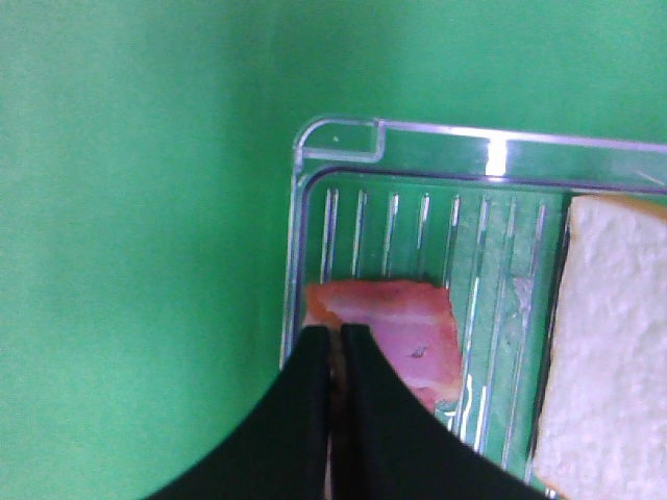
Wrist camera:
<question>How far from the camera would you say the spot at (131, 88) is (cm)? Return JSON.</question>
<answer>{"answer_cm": 15.5}</answer>
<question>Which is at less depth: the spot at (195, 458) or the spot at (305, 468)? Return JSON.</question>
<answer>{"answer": "spot at (305, 468)"}</answer>
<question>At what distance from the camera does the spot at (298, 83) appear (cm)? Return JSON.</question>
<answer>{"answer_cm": 16.4}</answer>
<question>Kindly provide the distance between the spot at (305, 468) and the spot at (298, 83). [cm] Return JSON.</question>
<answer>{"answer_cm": 12.5}</answer>
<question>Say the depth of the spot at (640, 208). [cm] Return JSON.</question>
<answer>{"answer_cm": 15.6}</answer>
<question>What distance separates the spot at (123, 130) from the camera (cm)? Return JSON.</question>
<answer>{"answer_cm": 15.7}</answer>
